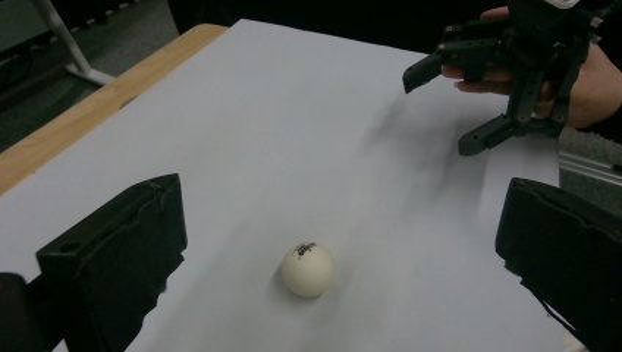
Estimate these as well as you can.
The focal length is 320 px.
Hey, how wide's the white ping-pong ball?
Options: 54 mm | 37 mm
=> 37 mm
